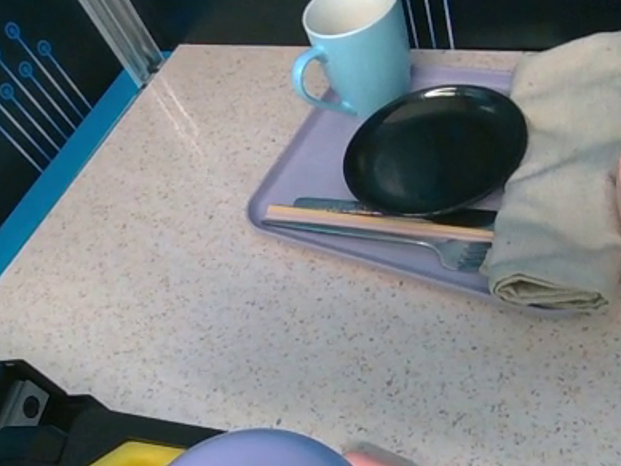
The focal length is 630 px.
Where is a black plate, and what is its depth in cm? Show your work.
Location: (441, 147)
Opposite edges: (345, 173), (525, 128)
Size in the image = √((525 − 345)² + (173 − 128)²) = 186 px
True size ≈ 14.6 cm
Distance from the camera = focal length × true size / size in the image = 630 × 14.6 / 186 = 49.5 cm
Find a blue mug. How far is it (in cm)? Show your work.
Location: (353, 21)
Opposite edges: (312, 45), (407, 45)
Size in the image = 407 − 312 = 95 px
True size ≈ 8.5 cm
Distance from the camera = focal length × true size / size in the image = 630 × 8.5 / 95 = 56.4 cm
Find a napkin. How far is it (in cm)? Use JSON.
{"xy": [583, 93], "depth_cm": 47.5}
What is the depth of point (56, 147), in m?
0.794
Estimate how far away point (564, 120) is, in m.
0.478
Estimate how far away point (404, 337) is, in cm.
45.9
